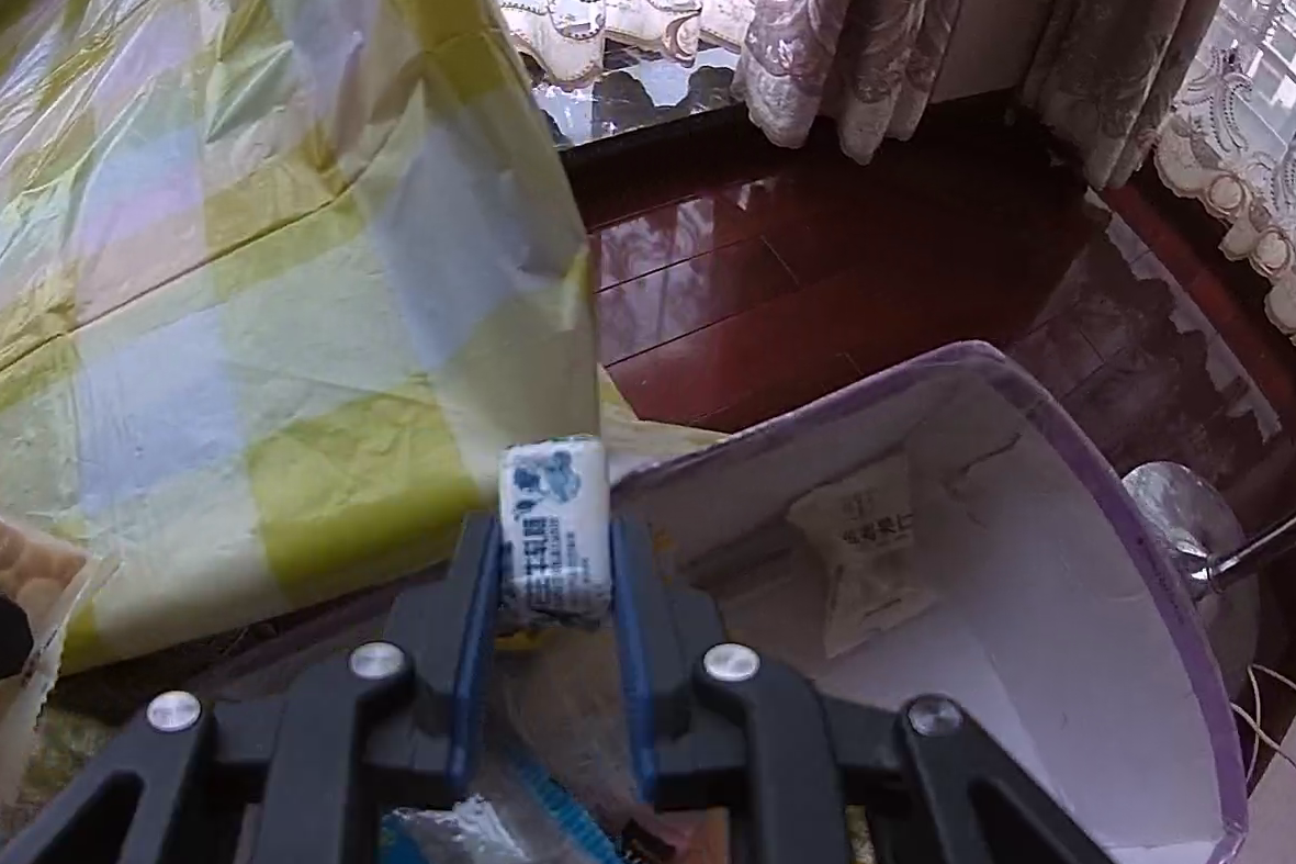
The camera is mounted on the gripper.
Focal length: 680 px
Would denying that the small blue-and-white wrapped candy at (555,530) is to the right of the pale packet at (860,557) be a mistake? no
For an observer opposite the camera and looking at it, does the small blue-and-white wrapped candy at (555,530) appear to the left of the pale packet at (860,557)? no
